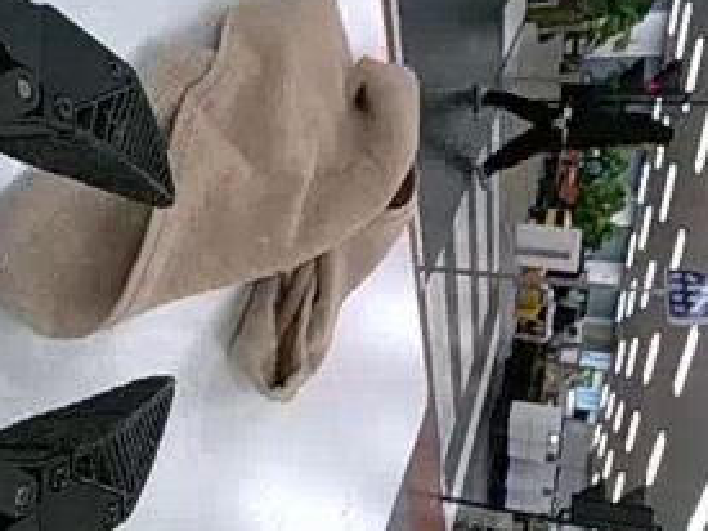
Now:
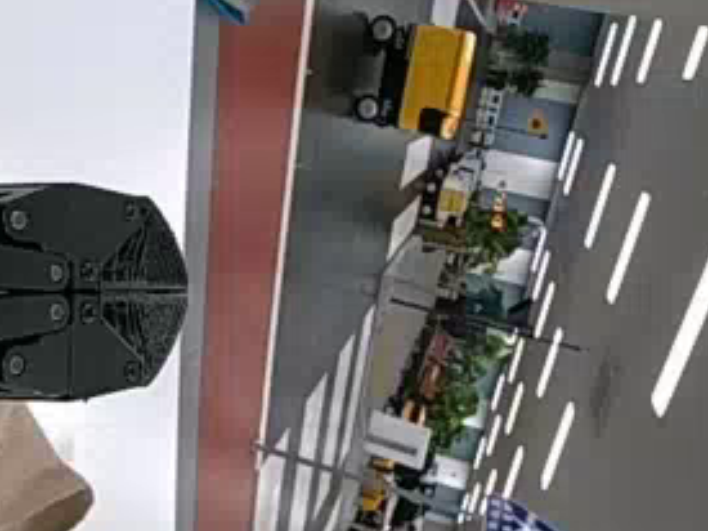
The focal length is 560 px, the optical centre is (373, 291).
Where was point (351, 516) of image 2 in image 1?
[513, 328]
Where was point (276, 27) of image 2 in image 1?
out of view
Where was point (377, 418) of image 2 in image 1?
[522, 230]
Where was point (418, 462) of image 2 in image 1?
[572, 264]
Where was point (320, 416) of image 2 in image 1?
[468, 234]
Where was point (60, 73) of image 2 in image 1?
out of view
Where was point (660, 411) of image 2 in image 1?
out of view
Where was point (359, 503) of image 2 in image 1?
[518, 315]
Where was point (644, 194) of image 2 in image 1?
out of view
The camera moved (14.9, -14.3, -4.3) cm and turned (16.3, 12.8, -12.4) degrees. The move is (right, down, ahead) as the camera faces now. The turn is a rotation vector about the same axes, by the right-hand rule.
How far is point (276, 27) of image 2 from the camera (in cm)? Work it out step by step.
In image 1: out of view, so can't triangulate
Depth ≈ 257.2 cm
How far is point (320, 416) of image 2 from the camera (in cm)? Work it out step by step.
In image 1: (468, 234)
Lens distortion: small
Corrected for the turn = (468, 234) rotated by (-16.3, -12.8, 12.4) degrees = (335, 402)
Disparity in x = 335 - 320 = 15 px
Pixels from centre = 335 - 373 = -38 px
Depth = (focal length * move right - pixels from centre * move ahead) / disparity = (560 * 14.9 - (-38) * (-4.3)) / 15 = (8344 - 163.4) / 15 = 8180.6 / 15 = 545.4 cm
